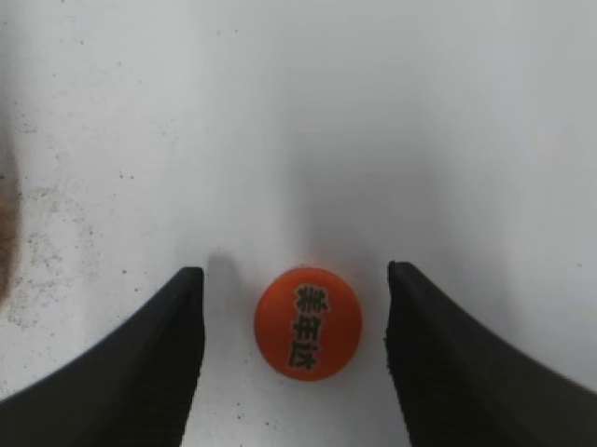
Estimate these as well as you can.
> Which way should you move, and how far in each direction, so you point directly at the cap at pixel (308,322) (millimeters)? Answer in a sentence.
For a straight-on approach to the cap at pixel (308,322), shift the end effector 3 millimetres to the right and 2 millimetres down.
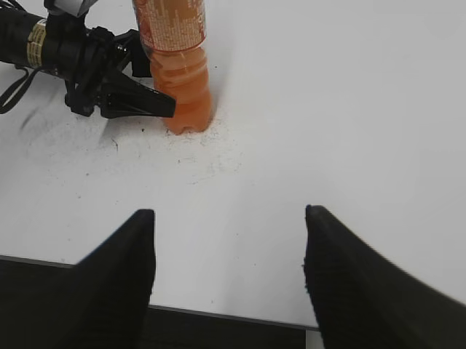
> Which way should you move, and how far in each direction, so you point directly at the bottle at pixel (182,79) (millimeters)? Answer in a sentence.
For a straight-on approach to the bottle at pixel (182,79), shift the end effector 40 millimetres to the left and 7 millimetres up.
